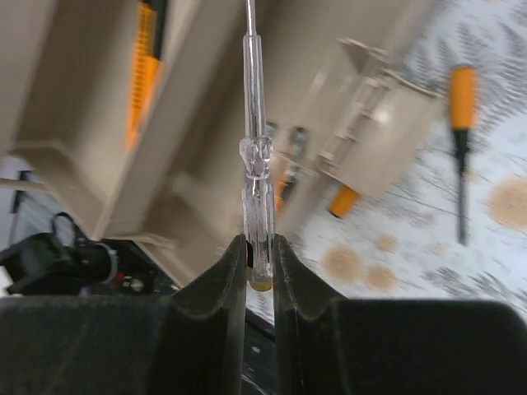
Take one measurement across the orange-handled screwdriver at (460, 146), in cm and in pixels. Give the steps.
Real size: about 16.1 cm
Edges: (458, 238), (463, 66)
Apparent size = sqrt((463 - 458)^2 + (238 - 66)^2) = 172 px
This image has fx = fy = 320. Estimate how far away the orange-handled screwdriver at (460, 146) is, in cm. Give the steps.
Distance from the camera = focal length * real size / apparent size = 320 * 16.1 / 172 = 30.0 cm
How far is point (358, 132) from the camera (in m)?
0.247
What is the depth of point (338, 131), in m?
0.244
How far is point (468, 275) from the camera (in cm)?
30.0
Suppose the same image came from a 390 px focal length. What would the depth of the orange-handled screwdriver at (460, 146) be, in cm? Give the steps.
Distance from the camera = focal length * real size / apparent size = 390 * 16.1 / 172 = 36.5 cm
